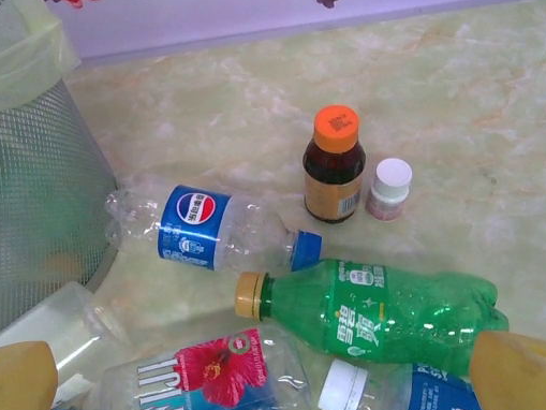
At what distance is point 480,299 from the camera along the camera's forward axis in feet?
0.824

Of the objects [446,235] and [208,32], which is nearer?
[446,235]

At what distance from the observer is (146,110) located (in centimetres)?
42.5

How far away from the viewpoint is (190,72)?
0.450 meters

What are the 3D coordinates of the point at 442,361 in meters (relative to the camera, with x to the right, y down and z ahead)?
(0.097, 0.090, 0.246)

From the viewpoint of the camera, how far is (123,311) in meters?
0.314

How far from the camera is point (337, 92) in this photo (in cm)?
41.9

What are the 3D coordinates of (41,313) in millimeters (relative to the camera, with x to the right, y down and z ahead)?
(-147, 69, 258)

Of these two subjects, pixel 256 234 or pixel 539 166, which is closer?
pixel 256 234

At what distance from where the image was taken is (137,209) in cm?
28.8

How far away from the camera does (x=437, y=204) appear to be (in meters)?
0.346

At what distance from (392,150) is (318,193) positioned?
0.110 meters

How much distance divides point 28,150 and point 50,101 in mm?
34

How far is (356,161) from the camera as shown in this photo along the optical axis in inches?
11.25

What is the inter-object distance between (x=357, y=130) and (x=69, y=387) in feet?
0.784

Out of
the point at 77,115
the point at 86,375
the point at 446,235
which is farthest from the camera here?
the point at 446,235

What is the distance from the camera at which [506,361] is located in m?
0.082

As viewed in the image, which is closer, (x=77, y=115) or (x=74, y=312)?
(x=74, y=312)

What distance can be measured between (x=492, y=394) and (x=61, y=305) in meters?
0.250

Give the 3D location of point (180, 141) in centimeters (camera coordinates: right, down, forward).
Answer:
(-8.9, -6.2, 40.0)

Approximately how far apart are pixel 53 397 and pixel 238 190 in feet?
0.910

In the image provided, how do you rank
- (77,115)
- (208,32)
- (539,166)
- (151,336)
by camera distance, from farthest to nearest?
(208,32), (539,166), (151,336), (77,115)

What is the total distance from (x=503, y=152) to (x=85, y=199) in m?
0.343
